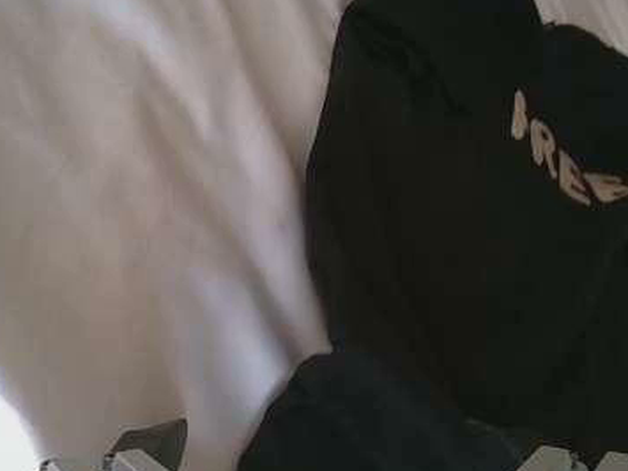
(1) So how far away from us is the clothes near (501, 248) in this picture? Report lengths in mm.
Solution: That's 415 mm.
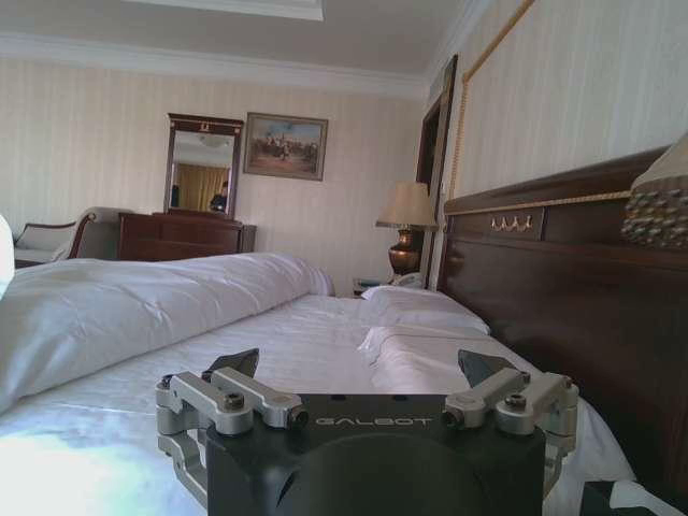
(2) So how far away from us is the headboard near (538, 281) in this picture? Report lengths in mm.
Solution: That's 1268 mm.
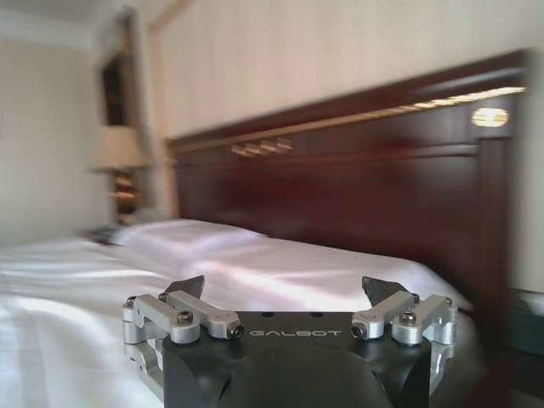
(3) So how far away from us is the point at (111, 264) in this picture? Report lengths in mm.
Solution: That's 1038 mm.
